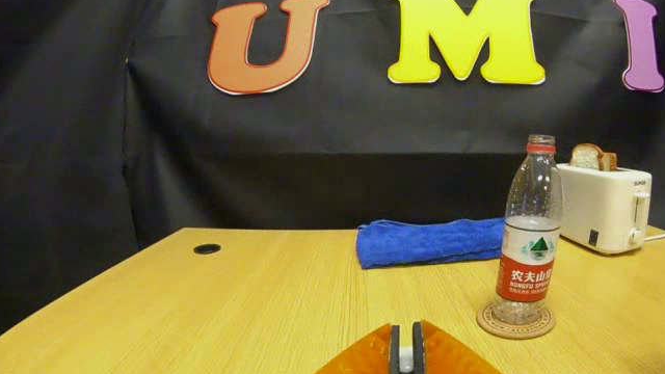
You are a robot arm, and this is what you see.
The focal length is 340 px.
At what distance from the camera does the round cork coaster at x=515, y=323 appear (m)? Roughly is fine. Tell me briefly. The round cork coaster at x=515, y=323 sits 0.27 m from the camera.
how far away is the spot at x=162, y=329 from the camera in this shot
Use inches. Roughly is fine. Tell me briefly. The distance between the lens and the spot at x=162, y=329 is 12 in.
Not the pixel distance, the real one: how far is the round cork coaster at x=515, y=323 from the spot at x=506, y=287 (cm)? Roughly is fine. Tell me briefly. The distance from the round cork coaster at x=515, y=323 to the spot at x=506, y=287 is 5 cm.
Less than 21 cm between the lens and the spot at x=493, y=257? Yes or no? No.
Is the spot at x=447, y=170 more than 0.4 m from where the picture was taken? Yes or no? Yes.
